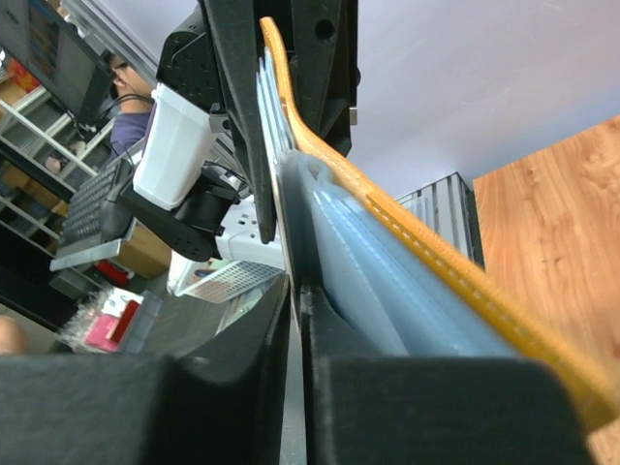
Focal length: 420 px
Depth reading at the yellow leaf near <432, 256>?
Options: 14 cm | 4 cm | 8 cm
8 cm
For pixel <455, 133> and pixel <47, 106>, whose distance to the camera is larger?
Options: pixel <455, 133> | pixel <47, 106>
pixel <47, 106>
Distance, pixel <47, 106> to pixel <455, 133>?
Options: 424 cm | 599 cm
424 cm
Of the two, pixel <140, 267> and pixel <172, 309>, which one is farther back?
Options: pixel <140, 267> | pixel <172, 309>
pixel <140, 267>
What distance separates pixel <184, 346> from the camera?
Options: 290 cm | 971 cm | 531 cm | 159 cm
290 cm
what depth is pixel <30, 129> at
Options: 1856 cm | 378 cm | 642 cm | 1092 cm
378 cm
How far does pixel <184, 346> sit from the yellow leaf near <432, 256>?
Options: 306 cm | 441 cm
306 cm
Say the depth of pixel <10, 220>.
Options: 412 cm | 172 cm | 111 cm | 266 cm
412 cm
